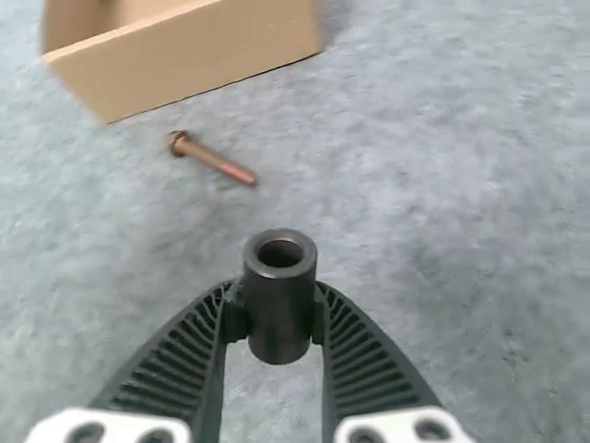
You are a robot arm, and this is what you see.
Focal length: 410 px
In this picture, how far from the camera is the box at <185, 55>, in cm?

Around 29.5 cm.

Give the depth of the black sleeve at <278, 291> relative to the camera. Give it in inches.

About 3.9 in from the camera.

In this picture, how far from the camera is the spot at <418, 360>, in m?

Approximately 0.212 m.

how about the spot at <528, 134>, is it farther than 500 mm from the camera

no

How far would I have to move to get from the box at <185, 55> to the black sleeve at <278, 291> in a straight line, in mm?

My estimate is 249 mm.

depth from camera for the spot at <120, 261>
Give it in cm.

About 27.4 cm from the camera.

